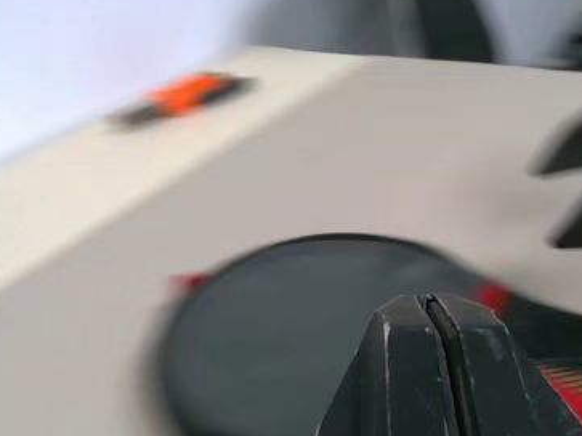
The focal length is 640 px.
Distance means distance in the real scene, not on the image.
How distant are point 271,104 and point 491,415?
2.135 ft

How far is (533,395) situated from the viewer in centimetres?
6.7

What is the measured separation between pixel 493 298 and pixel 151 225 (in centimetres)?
29.0

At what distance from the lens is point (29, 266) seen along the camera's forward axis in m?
0.48

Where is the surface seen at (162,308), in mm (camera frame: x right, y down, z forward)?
(-77, 56, 402)

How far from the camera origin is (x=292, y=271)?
0.39 m

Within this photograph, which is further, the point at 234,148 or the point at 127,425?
the point at 234,148

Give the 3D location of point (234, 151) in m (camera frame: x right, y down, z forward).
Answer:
(-0.049, -0.061, 0.604)

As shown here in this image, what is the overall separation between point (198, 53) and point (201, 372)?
604mm

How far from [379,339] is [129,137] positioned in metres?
0.64

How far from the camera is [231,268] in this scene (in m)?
0.41

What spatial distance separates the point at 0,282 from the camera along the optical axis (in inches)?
18.67

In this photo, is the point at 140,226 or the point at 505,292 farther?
the point at 140,226

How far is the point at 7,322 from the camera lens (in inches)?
16.78

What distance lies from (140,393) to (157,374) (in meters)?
0.01

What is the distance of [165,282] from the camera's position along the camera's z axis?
42.7 centimetres

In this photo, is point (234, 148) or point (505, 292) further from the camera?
point (234, 148)

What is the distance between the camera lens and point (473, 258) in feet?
1.25

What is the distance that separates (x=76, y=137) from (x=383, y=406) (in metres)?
0.70

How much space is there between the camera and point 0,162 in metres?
0.67

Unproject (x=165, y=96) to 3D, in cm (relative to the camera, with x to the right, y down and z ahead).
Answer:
(-13.5, -13.3, 73.8)
